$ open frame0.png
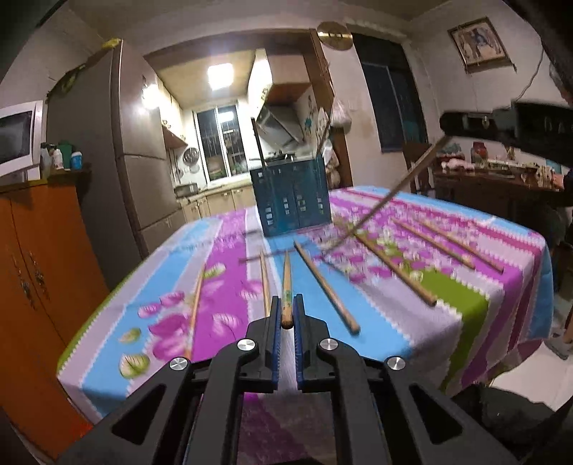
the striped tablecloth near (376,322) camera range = 6.6 inches
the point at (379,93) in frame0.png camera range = 62.6 inches
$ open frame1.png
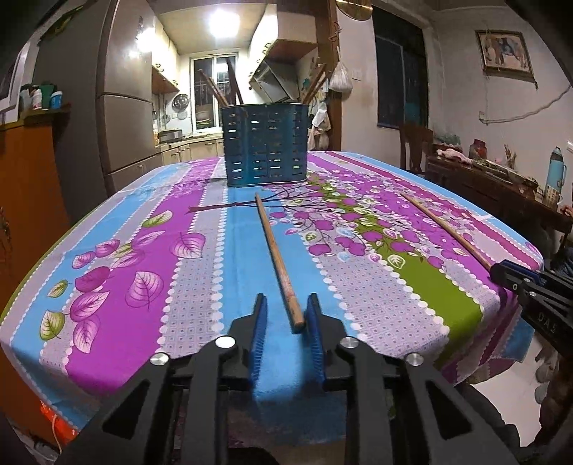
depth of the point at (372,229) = 8.9 inches
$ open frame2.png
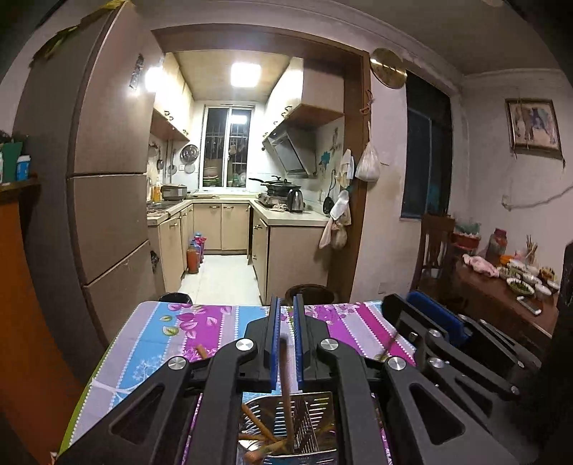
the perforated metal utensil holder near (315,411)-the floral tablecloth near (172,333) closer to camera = the perforated metal utensil holder
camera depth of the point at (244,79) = 82.6 inches
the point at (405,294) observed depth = 69.9 inches
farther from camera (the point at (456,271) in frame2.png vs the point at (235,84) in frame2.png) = the point at (235,84) in frame2.png
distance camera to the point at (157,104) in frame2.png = 51.8 inches
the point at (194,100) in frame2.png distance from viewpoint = 102.5 inches
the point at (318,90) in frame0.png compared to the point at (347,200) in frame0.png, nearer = the point at (347,200) in frame0.png
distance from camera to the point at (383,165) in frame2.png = 53.0 inches
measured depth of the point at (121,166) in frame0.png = 28.4 inches
